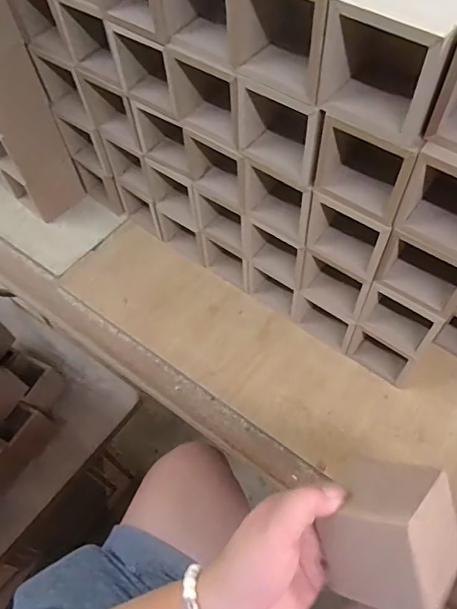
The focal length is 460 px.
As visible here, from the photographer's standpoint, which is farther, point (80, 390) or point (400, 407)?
point (80, 390)

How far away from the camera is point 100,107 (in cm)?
46.0

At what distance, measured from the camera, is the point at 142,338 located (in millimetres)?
486

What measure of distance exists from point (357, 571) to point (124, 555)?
0.275 m

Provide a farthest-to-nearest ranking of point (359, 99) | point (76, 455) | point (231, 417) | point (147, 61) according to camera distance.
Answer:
point (76, 455) → point (231, 417) → point (147, 61) → point (359, 99)

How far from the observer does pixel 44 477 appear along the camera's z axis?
2.214 feet

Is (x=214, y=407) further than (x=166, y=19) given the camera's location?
Yes

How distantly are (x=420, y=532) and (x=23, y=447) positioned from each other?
583 millimetres

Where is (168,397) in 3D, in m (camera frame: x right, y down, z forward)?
(-0.058, 0.093, 0.460)

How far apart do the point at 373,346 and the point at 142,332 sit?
236 mm

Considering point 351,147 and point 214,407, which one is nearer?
point 351,147

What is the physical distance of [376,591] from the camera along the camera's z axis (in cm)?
25.6

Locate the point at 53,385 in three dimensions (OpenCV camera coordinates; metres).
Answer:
(-0.265, 0.124, 0.720)

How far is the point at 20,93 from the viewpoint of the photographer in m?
0.465

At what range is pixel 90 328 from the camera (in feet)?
1.646

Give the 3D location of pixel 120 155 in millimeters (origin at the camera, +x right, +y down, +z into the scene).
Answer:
(-113, -156, 506)

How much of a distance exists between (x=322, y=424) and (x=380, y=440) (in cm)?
5.4

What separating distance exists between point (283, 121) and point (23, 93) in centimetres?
27.0

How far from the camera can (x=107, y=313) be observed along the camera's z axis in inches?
19.83

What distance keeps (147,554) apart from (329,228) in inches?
13.97

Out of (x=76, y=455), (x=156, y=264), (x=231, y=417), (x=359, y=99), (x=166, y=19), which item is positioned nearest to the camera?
(x=359, y=99)

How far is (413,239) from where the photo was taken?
0.997 ft

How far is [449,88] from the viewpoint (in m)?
0.233
